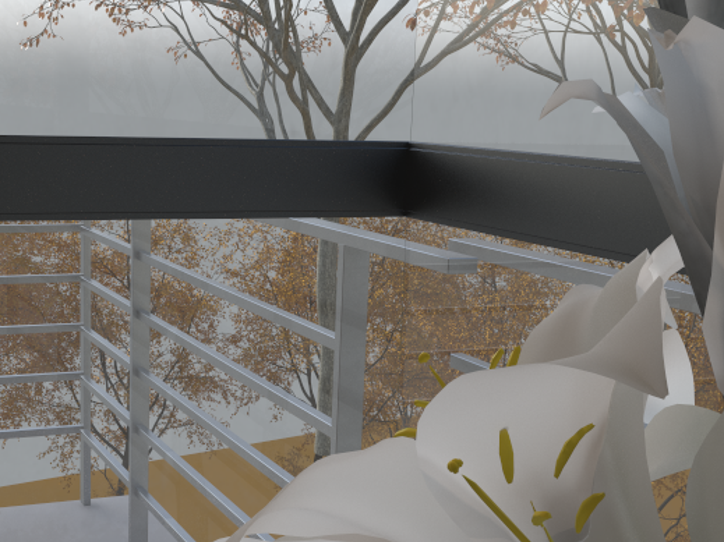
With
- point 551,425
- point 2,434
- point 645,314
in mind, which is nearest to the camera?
point 645,314

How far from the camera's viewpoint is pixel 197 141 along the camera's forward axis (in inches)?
56.3

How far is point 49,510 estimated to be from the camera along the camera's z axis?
23.8ft

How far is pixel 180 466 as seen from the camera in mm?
6945

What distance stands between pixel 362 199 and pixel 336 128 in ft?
69.8

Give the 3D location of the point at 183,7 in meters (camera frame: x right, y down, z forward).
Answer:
(-0.59, -0.87, 4.11)

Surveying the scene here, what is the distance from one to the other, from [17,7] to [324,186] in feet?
8.63

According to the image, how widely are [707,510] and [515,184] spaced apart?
105 centimetres

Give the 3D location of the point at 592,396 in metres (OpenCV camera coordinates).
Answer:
(0.06, 0.03, 0.32)

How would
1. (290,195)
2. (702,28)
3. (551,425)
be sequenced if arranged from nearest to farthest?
(702,28) < (551,425) < (290,195)

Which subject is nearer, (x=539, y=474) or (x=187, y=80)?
(x=539, y=474)

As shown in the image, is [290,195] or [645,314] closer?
[645,314]

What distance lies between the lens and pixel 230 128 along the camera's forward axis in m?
4.14

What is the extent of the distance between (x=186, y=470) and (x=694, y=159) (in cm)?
687

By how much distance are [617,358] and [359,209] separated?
1269 millimetres

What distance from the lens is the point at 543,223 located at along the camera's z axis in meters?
1.30

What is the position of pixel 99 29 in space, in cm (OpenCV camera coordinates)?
(-82, -76, 388)

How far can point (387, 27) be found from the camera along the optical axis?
4.29 metres

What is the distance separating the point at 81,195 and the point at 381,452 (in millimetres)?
1114

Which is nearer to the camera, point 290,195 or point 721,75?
point 721,75

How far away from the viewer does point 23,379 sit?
707 cm

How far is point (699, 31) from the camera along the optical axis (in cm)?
21

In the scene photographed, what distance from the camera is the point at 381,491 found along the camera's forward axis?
0.32 metres
